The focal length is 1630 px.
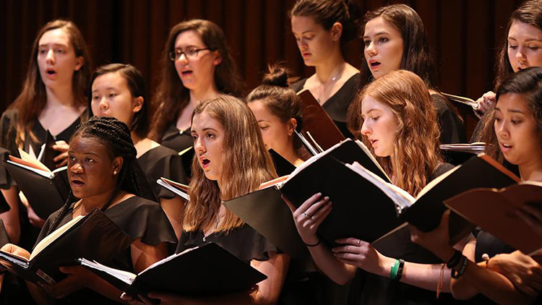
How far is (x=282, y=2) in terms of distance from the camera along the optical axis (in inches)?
380

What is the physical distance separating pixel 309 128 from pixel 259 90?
1.83ft

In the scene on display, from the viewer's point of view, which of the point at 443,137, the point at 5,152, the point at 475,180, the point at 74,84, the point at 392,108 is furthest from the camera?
the point at 74,84

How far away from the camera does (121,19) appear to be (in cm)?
1058

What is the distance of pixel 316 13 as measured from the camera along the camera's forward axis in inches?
294

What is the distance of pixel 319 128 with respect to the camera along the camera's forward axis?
634 centimetres

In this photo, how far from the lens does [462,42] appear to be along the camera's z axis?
862cm

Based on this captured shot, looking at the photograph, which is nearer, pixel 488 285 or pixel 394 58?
pixel 488 285

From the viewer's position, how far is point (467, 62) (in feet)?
28.2

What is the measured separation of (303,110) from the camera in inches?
262

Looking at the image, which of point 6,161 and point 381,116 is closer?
point 381,116

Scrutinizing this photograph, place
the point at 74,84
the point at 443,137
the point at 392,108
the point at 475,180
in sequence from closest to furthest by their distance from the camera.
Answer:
the point at 475,180
the point at 392,108
the point at 443,137
the point at 74,84

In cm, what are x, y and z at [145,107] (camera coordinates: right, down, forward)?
(-58, -21, 752)

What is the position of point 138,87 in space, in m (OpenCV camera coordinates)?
(-0.62, -0.30, 7.58)

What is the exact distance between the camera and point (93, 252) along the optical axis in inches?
201

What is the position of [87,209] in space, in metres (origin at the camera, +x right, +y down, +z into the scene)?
(-0.65, 0.20, 5.83)

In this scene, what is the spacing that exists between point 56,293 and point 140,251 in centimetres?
43

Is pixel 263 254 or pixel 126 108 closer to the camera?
pixel 263 254

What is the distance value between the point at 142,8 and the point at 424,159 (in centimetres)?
570

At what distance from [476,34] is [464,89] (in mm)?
325

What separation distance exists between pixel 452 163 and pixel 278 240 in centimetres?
92

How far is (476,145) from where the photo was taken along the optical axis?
4871mm

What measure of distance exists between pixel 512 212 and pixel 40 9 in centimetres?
744
